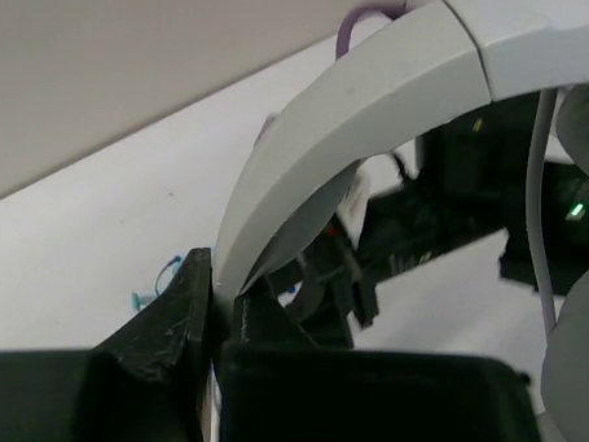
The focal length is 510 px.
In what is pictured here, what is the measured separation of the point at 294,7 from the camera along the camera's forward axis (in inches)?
32.25

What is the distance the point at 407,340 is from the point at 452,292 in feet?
0.291

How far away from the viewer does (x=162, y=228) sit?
70.2 cm

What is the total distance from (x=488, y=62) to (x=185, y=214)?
659 mm

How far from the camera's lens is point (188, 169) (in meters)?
0.758

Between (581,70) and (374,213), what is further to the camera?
(374,213)

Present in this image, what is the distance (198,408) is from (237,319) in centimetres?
1.8

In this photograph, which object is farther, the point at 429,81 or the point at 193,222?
the point at 193,222

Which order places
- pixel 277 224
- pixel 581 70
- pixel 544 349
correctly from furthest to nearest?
1. pixel 544 349
2. pixel 277 224
3. pixel 581 70

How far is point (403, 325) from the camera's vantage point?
629 mm

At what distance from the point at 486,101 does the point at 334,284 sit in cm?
21.9

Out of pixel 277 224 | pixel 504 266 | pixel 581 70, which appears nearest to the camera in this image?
pixel 581 70

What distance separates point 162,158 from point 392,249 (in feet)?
1.728

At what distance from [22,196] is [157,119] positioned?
0.240 metres

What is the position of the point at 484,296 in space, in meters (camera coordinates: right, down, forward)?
(0.233, 0.093, 0.650)

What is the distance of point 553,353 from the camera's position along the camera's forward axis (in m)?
0.182

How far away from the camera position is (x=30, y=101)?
64.8 cm

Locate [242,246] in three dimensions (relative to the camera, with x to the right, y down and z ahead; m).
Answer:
(-0.011, 0.005, 0.104)

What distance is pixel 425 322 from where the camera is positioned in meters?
0.631

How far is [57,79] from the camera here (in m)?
0.649

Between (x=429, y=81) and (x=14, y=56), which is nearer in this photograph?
(x=429, y=81)

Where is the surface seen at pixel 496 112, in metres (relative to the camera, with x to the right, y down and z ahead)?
(0.105, -0.057, 0.274)

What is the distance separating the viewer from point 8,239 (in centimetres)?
69.0
